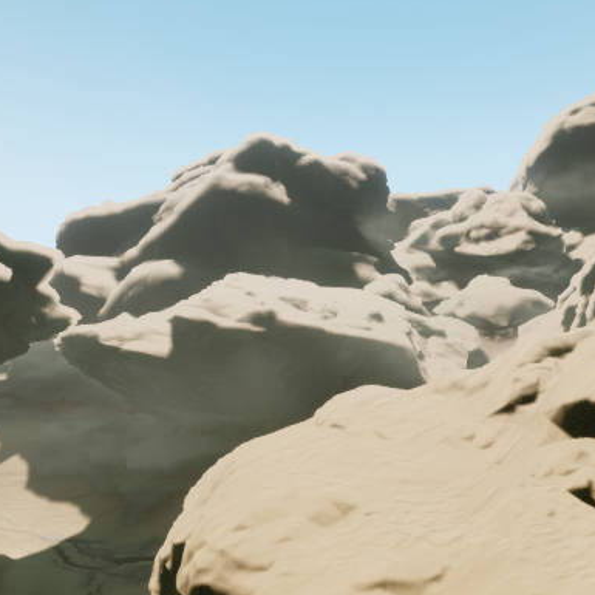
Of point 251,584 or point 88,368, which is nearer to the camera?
point 251,584

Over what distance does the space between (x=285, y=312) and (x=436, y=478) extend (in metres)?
34.3

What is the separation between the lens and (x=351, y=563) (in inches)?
481

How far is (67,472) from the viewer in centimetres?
5316

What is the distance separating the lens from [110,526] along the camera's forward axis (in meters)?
46.3

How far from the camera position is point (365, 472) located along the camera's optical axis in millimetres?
16668

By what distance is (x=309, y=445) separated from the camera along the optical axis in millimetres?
18611

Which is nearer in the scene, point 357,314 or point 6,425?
point 357,314

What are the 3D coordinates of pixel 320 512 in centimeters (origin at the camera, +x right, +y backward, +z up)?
(76, -1447, -622)

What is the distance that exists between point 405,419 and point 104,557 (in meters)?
33.0

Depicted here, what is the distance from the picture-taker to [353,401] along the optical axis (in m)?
21.6

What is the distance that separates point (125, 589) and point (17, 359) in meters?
40.4

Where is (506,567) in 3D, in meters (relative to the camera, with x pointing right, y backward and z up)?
(4.82, -10.89, -6.20)

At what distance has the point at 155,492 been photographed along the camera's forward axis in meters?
48.2

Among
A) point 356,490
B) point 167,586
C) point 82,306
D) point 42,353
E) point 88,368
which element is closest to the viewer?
point 356,490

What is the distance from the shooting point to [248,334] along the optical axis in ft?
152

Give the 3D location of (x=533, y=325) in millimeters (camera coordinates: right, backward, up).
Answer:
(32612, -64206, -3849)

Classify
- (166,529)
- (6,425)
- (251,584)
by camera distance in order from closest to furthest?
(251,584) → (166,529) → (6,425)

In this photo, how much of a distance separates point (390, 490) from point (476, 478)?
288 centimetres

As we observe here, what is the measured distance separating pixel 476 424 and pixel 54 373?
2286 inches

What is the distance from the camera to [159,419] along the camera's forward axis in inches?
2181

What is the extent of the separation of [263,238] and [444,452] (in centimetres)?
6630

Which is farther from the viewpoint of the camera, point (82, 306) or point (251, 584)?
point (82, 306)
